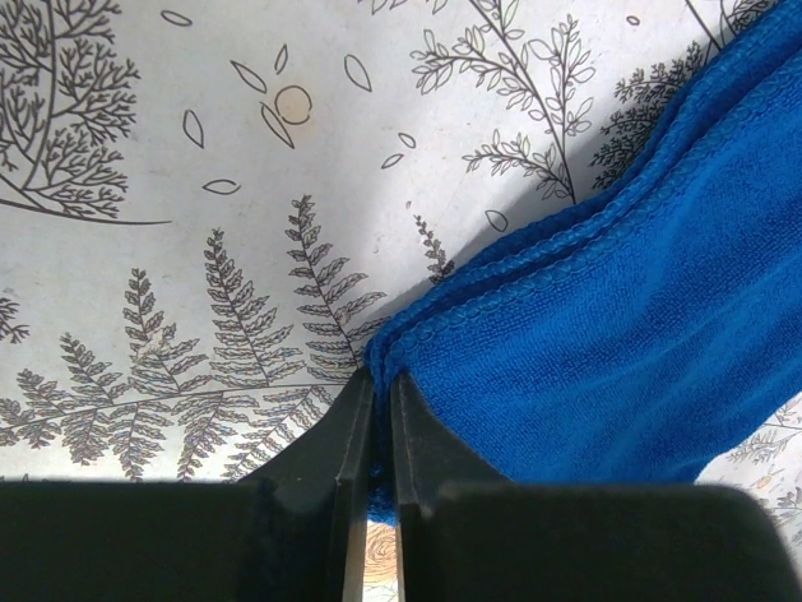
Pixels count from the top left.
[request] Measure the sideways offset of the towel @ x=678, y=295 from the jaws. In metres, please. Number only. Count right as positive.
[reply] 0.089
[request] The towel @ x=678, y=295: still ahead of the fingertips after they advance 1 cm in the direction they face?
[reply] Yes
